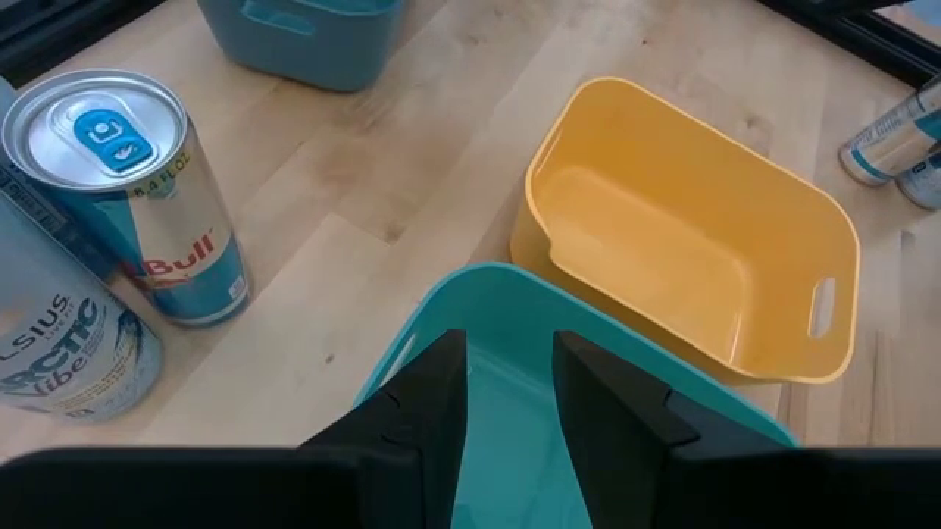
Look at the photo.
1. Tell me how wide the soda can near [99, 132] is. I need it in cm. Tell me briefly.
roughly 5.0 centimetres
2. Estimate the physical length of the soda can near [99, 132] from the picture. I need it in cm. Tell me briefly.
About 12.3 centimetres.
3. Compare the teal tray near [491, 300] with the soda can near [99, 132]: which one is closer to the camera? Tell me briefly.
The soda can, by the look of it.
